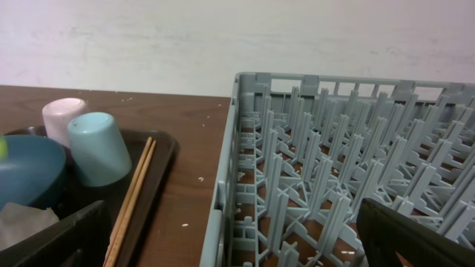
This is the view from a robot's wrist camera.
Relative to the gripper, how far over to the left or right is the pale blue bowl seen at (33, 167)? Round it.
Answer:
left: 0.29 metres
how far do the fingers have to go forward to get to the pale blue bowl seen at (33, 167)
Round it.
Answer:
about 0.21 metres
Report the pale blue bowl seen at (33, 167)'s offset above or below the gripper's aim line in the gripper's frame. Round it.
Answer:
down: 0.11 metres
